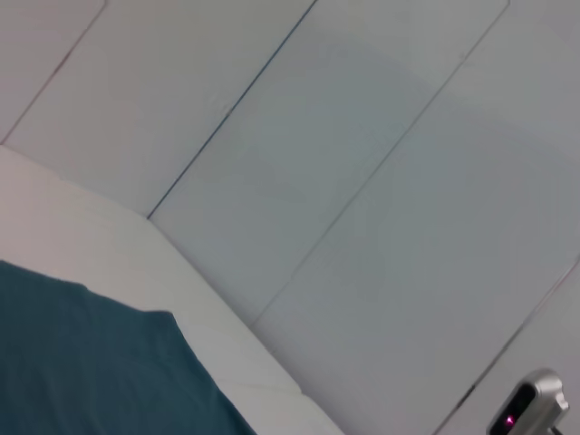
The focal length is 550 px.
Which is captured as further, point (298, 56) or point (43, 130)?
point (298, 56)

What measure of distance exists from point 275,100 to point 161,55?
0.259 m

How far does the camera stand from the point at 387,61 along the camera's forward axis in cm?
109.4

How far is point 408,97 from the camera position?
105.4cm

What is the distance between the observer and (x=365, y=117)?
108.5 centimetres

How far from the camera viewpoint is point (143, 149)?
1.154 m

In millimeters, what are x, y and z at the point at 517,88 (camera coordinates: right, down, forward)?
(402, -230, 963)

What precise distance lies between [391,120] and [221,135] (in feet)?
1.268

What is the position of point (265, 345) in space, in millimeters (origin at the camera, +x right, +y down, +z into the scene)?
(-36, 238, 1057)

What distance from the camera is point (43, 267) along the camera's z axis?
659mm

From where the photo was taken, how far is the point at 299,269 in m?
1.067

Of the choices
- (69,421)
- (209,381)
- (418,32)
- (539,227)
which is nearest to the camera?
(69,421)

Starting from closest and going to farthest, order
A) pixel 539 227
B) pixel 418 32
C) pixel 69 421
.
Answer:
pixel 69 421 < pixel 539 227 < pixel 418 32

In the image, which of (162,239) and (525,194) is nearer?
(525,194)

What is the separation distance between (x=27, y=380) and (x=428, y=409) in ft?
2.124

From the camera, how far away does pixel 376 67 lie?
1103 millimetres

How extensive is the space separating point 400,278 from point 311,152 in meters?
0.320

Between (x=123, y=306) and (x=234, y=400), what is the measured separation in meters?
0.186

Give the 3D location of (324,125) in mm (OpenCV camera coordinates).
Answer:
(83, -196, 1124)

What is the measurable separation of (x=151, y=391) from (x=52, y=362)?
0.117 meters

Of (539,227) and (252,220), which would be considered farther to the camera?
(252,220)

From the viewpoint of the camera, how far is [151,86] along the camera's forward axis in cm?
108.3

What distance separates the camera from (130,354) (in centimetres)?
61.6
